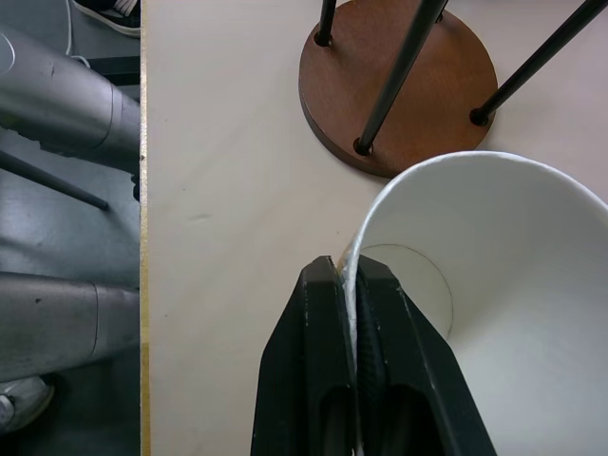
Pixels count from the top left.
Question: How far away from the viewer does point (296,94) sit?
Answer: 7.9 in.

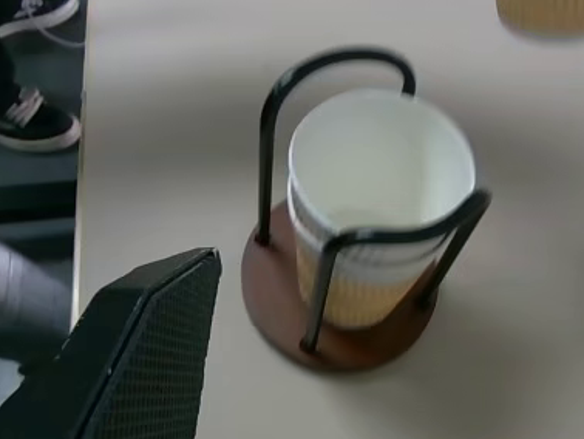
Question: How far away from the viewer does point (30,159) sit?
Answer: 52.2 in.

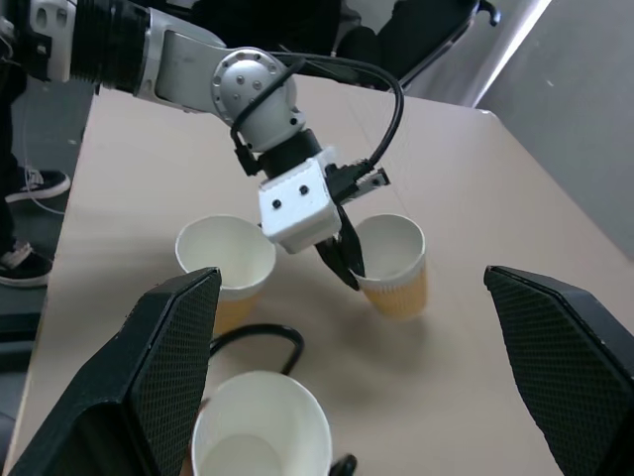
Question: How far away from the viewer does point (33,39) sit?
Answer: 9.5 in.

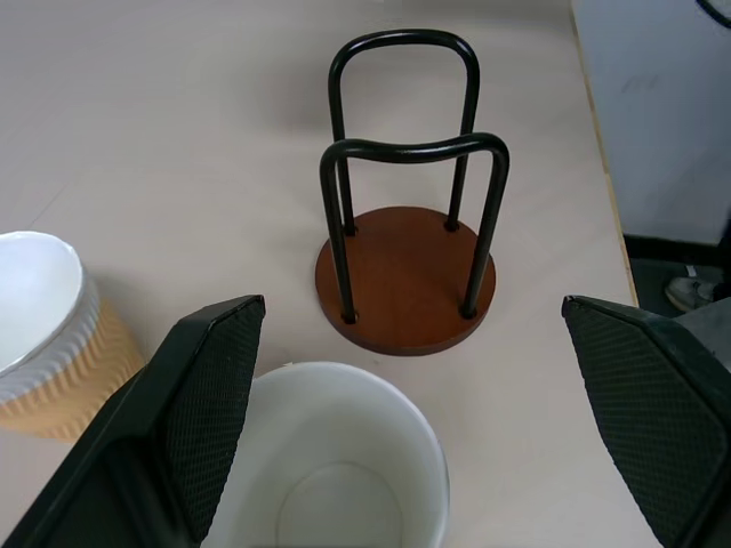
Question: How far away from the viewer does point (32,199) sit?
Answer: 12.9 in.

